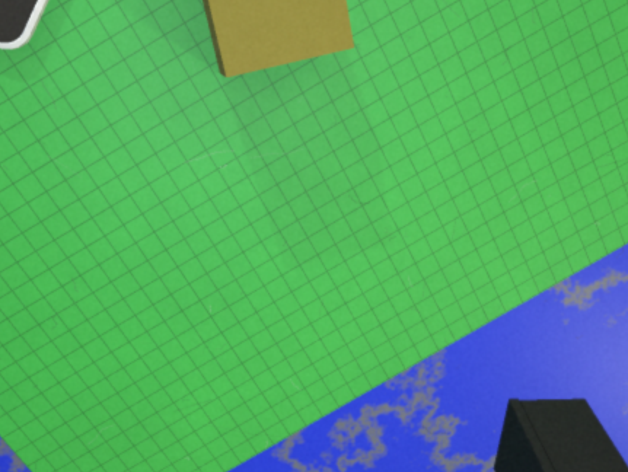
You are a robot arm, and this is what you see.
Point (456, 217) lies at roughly 297mm from the camera.
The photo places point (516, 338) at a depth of 320mm.
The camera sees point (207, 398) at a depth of 298mm.
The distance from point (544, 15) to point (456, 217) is 90mm.
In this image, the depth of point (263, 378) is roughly 300mm.
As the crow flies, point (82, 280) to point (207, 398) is 79mm.
